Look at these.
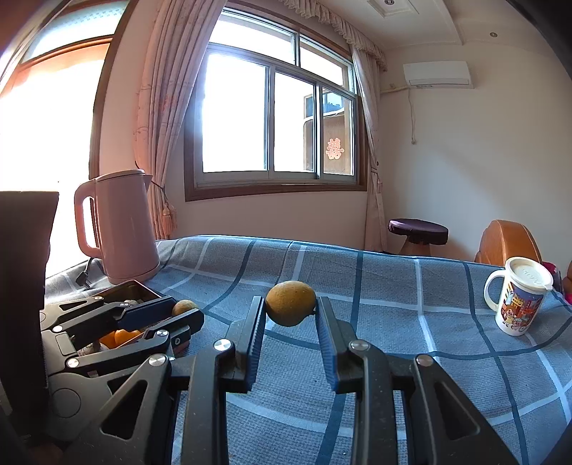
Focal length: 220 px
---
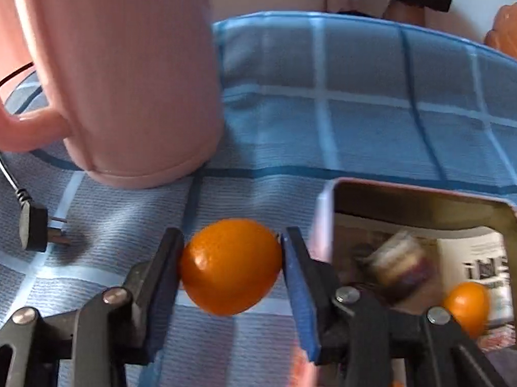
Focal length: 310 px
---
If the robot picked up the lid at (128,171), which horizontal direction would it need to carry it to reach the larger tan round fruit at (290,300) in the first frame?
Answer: Right
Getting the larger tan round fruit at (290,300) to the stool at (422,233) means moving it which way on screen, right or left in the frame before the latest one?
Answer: Right
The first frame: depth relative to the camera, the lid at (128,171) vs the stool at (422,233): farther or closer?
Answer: Closer
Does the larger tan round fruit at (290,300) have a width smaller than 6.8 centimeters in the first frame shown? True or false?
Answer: True
